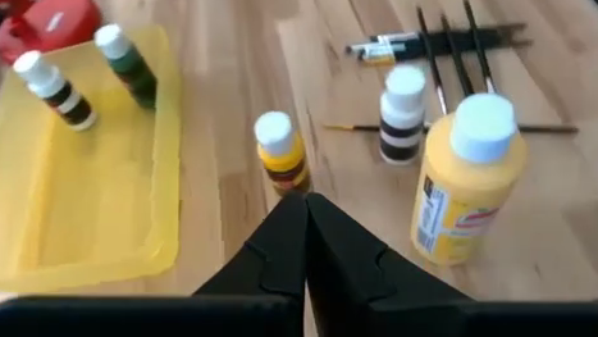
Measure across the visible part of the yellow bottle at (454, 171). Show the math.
Real span ≈ 4.7 cm
Opposite edges: (424, 154), (504, 200)
Span in pixels = √((504 − 424)² + (200 − 154)²) = 92 px
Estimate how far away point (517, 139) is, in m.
0.209
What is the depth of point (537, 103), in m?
0.370
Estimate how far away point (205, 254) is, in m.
0.364
